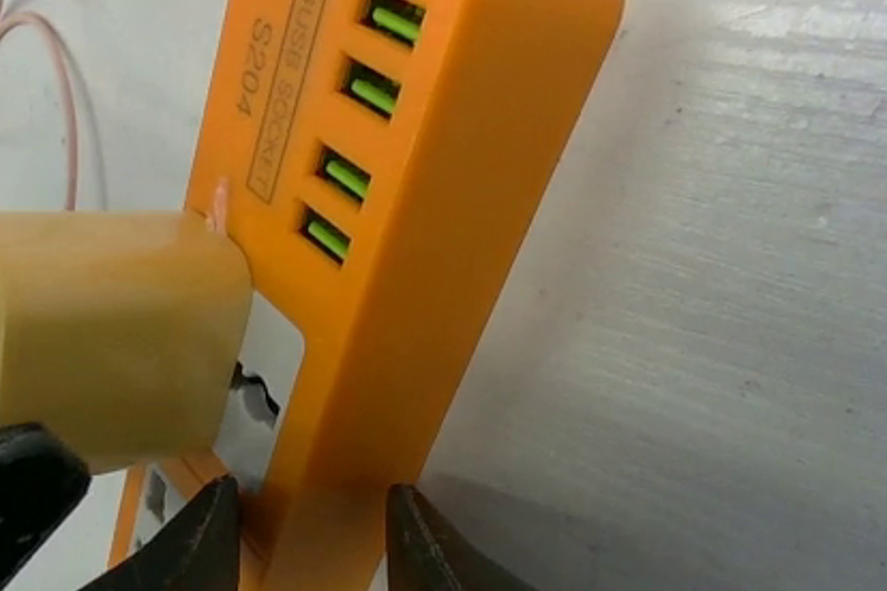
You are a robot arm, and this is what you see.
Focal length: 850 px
Q1. Starting at the yellow plug in the picture, which direction, left or right, leads horizontally to the orange power strip?
A1. right

Q2. Suppose the image is mirrored across its horizontal midline. Is the yellow plug then left or right of centre?
A2. left

Q3. Suppose the gripper picks items starting from the bottom of the frame and working up. Which of the yellow plug or the orange power strip does it pick second?
A3. the orange power strip

Q4. If a level laser beam moves downward across the image from its top, which of the orange power strip or the yellow plug does it cross first?
A4. the orange power strip

